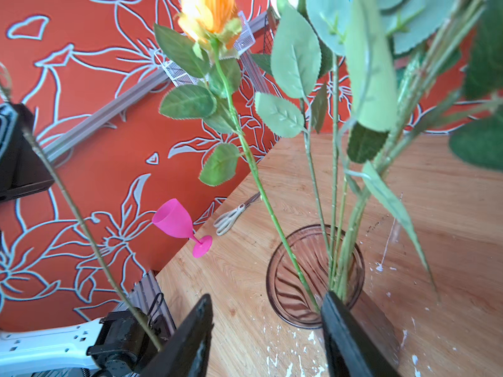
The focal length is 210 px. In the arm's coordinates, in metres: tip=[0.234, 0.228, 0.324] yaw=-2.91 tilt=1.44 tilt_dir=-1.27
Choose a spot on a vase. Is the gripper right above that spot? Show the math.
Vase: pixel (287, 295)
Spot straight below the gripper: below the picture
Gap right in the picture ≈ -0.037 m
Gap up in the picture ≈ 0.065 m
Picture right, in the arm's axes = (cos(yaw), sin(yaw)) = (cos(-2.91), sin(-2.91)) = (-0.973, -0.230)
Picture up, in the arm's axes = (-sin(yaw), cos(yaw)) = (0.230, -0.973)
Move = gap right * picture right + gap up * picture up = -0.037 * (-0.973, -0.230) + 0.065 * (0.230, -0.973) = (0.051, -0.055) m
Target = tip + move = (0.234, 0.228) + (0.051, -0.055) = (0.285, 0.173) m
Distance to move = sqrt(0.051^2 + (-0.055)^2) = 0.075 m
Lined up (within 0.02 m)? 0.075 >= 0.02, so no
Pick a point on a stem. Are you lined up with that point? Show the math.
Stem: pixel (29, 136)
Spot straight below the gripper: below the picture
Gap right in the picture ≈ -0.192 m
Gap up in the picture ≈ 0.142 m
Picture right, in the arm's axes = (cos(yaw), sin(yaw)) = (cos(-2.91), sin(-2.91)) = (-0.973, -0.230)
Picture up, in the arm's axes = (-sin(yaw), cos(yaw)) = (0.230, -0.973)
Move = gap right * picture right + gap up * picture up = -0.192 * (-0.973, -0.230) + 0.142 * (0.230, -0.973) = (0.219, -0.094) m
Target = tip + move = (0.234, 0.228) + (0.219, -0.094) = (0.453, 0.134) m
Distance to move = sqrt(0.219^2 + (-0.094)^2) = 0.238 m
Lined up (within 0.02 m)? 0.238 >= 0.02, so no
